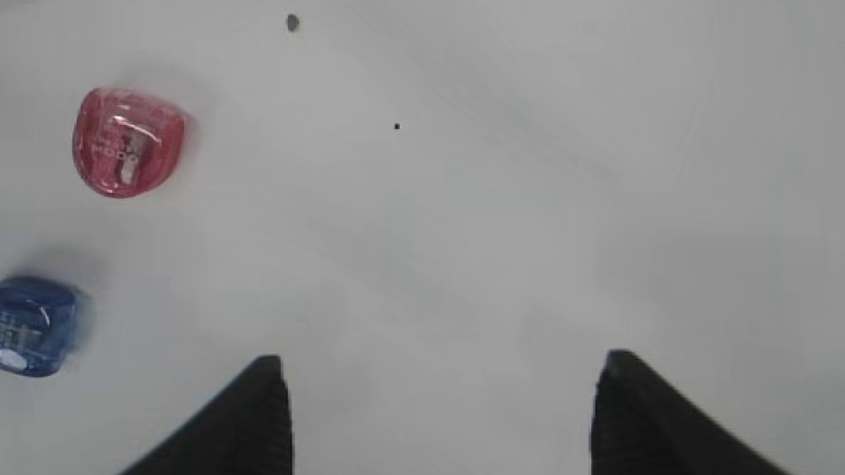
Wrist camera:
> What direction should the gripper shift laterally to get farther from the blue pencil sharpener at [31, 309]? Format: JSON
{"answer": "right"}
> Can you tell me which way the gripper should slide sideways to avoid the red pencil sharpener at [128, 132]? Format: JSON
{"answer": "right"}
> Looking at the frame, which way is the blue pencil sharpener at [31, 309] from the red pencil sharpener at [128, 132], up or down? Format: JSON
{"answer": "down"}
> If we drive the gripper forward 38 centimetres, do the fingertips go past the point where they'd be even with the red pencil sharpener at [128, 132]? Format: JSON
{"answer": true}
